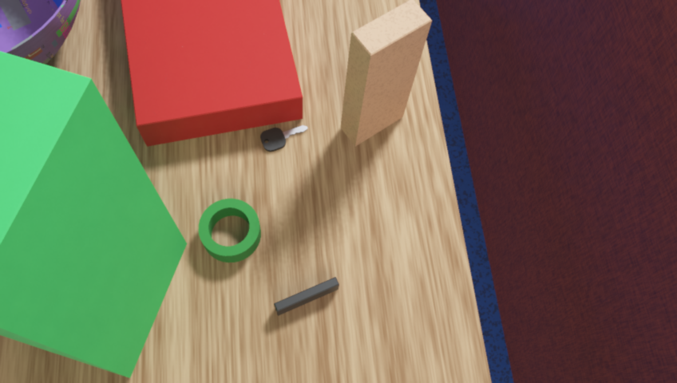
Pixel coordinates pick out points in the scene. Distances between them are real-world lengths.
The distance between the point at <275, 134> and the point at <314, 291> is 14.6 centimetres.
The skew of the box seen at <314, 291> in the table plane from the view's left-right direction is 24°.
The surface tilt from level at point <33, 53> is 73°.
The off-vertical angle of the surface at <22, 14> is 90°.
